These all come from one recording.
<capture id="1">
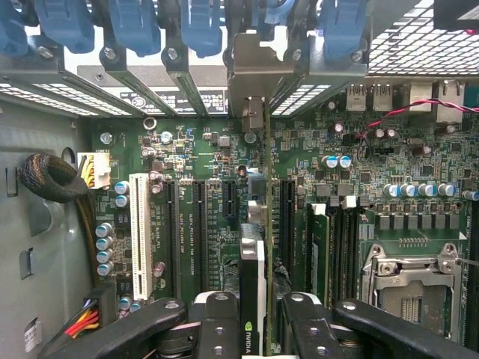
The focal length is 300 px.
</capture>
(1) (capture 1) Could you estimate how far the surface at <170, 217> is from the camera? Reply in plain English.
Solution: The camera is 8.2 inches from the surface at <170, 217>.
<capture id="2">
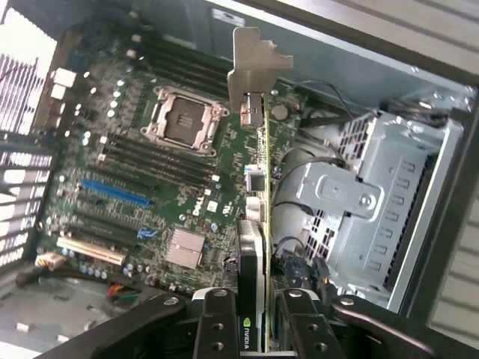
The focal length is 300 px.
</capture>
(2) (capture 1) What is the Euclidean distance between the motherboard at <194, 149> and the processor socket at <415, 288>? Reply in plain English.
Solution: Straight line: 7.6 inches.
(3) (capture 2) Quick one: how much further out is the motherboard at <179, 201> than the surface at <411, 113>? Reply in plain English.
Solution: 3.6 inches behind.
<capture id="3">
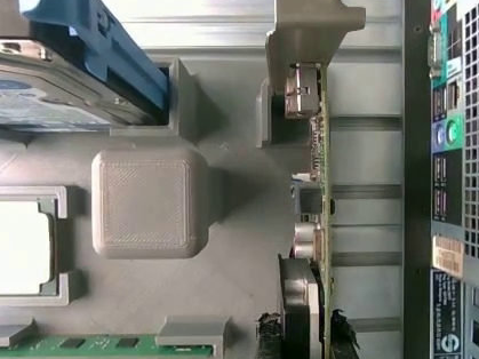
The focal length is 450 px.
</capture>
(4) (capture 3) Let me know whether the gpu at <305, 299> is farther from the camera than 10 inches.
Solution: No.
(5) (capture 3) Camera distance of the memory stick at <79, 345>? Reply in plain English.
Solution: Looks like 9.6 inches.
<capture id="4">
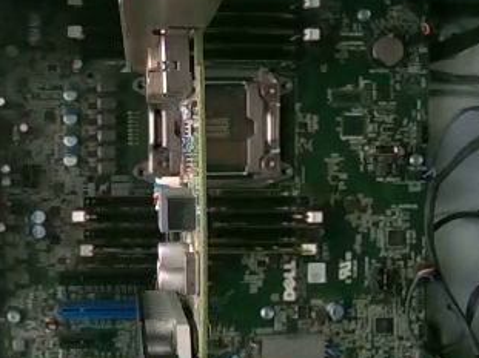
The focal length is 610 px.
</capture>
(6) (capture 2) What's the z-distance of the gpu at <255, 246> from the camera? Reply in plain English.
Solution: Somewhere near 5.5 inches.
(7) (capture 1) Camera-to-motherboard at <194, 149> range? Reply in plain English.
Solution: 8.1 inches from the camera.
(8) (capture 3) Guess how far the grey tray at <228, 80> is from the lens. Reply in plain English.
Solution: It's 10.3 inches away.
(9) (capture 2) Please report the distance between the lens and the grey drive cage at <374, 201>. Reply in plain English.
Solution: It's roughly 12.4 inches from the lens.
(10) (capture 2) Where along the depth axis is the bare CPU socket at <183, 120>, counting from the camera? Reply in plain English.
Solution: The depth is 15.1 inches.
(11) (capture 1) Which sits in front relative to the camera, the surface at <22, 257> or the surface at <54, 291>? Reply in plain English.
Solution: The surface at <22, 257> is nearer.
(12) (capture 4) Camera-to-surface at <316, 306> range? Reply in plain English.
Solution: 16.0 inches.
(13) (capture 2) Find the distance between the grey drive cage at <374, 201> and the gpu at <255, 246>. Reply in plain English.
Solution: My estimate is 8.9 inches.
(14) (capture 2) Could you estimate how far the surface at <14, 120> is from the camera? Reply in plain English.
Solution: Estimated at 15.3 inches.
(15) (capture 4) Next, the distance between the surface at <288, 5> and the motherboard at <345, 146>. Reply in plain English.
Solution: About 3.9 inches, straight-line.
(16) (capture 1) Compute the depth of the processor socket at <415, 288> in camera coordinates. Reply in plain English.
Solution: Roughly 8.6 inches.
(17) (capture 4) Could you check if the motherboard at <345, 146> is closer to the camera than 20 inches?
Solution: Yes.
